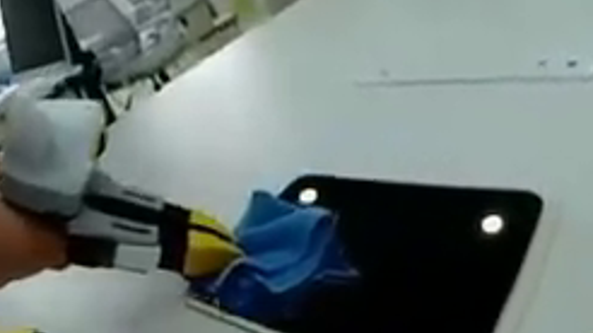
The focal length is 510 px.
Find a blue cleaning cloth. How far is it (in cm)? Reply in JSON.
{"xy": [292, 249], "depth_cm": 34.4}
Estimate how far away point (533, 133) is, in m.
0.386
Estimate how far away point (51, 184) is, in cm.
30.0
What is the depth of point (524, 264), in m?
0.268
